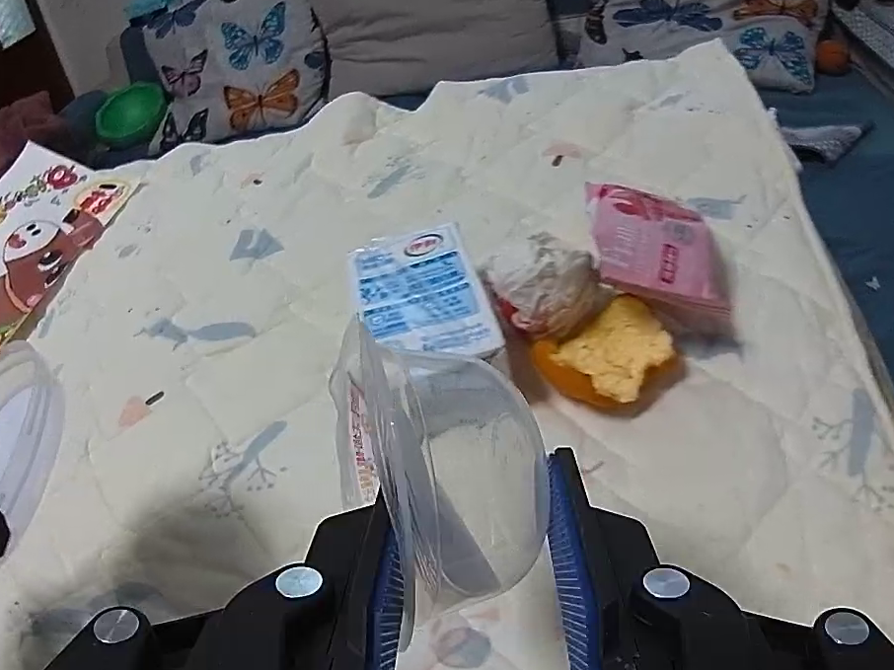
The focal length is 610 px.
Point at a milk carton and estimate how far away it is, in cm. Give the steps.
Pixel: (426, 293)
Edge pixels: (356, 316), (484, 287)
Size in pixels = sqrt((484 - 356)^2 + (316 - 287)^2) = 131 px
Actual size ≈ 6.2 cm
Distance = focal length * actual size / size in pixels = 610 * 6.2 / 131 = 28.9 cm
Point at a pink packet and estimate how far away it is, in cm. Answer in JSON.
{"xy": [658, 254], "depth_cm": 27.2}
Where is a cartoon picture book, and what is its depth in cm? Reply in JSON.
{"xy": [22, 259], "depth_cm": 47.9}
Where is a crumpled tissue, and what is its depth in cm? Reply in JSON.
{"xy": [545, 283], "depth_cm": 27.6}
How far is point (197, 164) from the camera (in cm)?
57.5
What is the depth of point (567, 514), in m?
0.099
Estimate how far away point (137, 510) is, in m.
0.269
